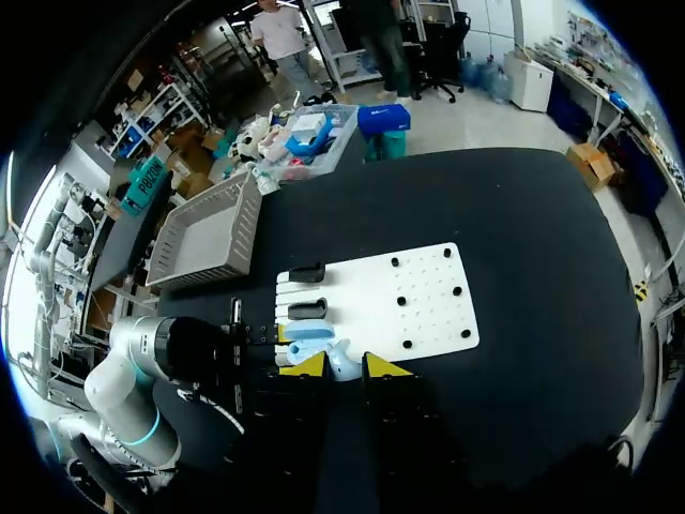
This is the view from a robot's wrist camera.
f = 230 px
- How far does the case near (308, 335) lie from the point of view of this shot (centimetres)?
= 19.7
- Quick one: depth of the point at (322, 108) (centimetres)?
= 69.3
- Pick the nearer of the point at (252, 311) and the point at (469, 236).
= point at (469, 236)
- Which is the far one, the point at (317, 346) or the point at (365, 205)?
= point at (365, 205)
